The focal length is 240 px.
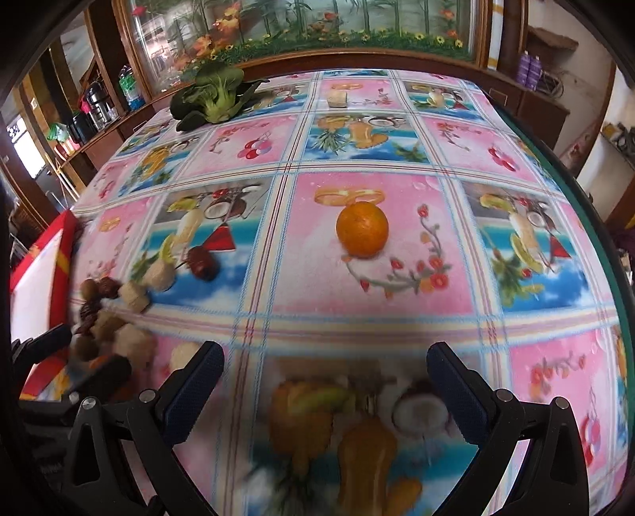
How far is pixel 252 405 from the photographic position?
113 millimetres

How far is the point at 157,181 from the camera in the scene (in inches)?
9.50

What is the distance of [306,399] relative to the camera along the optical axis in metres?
0.114

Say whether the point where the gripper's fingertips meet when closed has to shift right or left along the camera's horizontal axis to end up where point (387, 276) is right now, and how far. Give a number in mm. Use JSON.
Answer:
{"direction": "right", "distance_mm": 38}

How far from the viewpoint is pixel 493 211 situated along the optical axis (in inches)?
6.58

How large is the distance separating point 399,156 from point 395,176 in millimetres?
36

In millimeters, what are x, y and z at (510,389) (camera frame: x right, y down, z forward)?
(110, 68, 100)

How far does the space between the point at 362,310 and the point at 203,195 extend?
7.19 inches

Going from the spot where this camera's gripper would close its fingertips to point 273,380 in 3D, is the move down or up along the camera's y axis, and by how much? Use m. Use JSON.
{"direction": "down", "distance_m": 0.021}

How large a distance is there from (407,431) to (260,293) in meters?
0.117

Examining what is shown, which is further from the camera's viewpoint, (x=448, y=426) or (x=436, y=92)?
(x=436, y=92)

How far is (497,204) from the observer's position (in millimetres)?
172

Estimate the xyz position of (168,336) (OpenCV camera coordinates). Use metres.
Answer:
(-0.105, 0.043, 0.137)

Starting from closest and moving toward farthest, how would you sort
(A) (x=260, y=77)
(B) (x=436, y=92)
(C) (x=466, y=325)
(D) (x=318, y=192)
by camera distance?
(C) (x=466, y=325)
(D) (x=318, y=192)
(B) (x=436, y=92)
(A) (x=260, y=77)

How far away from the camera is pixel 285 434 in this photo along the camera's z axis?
10.4 cm

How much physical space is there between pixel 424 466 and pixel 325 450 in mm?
53

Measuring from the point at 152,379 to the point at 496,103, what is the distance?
0.624m

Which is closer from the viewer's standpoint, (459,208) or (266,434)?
(266,434)

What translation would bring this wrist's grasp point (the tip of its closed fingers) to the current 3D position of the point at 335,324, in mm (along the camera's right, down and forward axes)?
(5, -8, 5)

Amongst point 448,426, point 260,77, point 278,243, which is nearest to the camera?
point 448,426

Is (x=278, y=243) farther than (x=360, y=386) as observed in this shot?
Yes

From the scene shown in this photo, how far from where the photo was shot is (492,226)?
0.160 meters

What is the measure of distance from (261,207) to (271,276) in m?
0.066

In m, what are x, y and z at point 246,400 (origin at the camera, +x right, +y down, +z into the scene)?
(-0.042, 0.069, 0.115)

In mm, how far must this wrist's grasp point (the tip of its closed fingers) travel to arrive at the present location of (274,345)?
29

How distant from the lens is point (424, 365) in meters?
0.117

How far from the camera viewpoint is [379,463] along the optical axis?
0.092m
